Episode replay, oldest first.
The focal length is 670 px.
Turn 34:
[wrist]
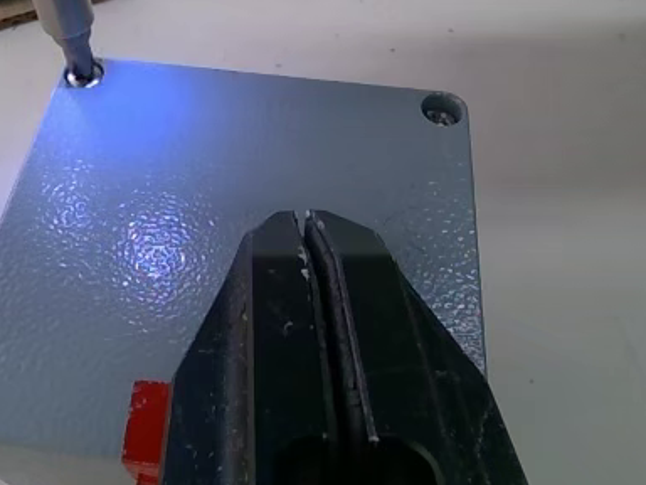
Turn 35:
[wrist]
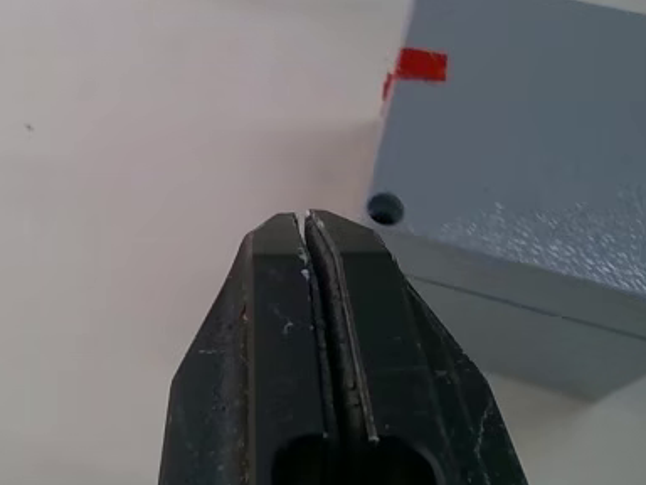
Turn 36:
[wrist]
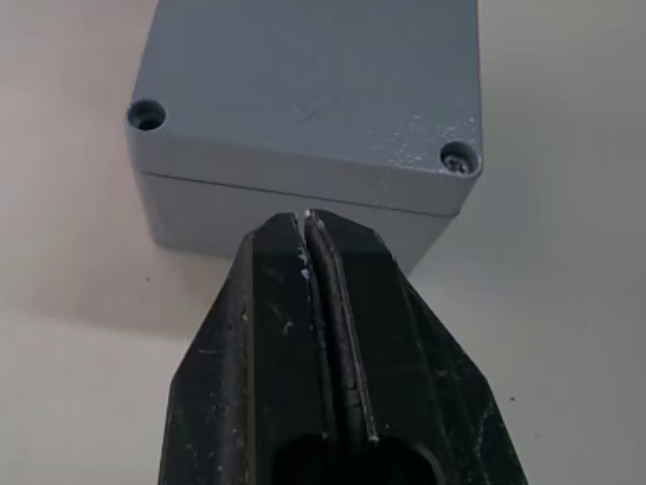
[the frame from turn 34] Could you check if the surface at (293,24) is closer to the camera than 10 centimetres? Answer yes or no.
no

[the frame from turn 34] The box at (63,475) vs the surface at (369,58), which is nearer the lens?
the box at (63,475)

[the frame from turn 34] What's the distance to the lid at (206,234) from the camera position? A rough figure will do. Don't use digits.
eleven centimetres

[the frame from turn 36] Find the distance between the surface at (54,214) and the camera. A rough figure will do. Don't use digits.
seventeen centimetres

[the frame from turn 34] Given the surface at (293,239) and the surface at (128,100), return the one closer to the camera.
the surface at (293,239)

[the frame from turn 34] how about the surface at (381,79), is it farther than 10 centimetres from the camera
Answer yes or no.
yes

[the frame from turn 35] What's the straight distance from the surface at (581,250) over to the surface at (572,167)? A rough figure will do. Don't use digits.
two centimetres

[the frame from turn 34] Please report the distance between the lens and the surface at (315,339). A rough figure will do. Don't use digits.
seven centimetres

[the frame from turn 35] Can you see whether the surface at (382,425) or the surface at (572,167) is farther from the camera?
the surface at (572,167)

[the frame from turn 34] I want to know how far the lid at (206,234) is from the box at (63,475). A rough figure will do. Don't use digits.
four centimetres

